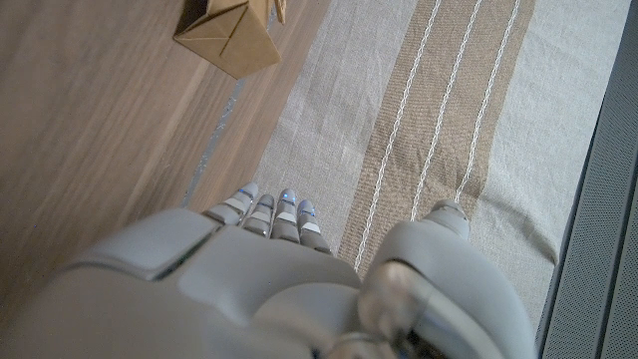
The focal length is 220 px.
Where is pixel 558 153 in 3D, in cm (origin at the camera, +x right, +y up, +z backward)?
(66.8, 8.8, -62.7)

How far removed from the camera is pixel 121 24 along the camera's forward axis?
12.2 centimetres

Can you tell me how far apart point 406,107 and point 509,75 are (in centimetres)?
32.6

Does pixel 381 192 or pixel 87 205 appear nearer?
pixel 87 205

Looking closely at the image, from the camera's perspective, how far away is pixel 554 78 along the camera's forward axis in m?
0.64

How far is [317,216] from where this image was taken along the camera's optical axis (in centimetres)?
54.4

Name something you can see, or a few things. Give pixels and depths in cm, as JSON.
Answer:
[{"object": "striped curtain", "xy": [449, 120], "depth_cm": 59.6}]

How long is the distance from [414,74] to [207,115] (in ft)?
1.82

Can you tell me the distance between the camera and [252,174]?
517mm

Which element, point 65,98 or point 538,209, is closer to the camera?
point 65,98

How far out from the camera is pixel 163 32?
0.15m

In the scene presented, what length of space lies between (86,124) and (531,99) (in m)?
0.91

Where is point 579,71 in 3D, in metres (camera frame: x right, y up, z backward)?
(0.751, 0.312, -0.648)

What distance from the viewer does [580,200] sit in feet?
3.08

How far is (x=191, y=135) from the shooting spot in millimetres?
231

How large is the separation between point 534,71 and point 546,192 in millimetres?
323

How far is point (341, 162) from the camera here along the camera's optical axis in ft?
1.85

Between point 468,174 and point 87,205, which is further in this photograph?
point 468,174
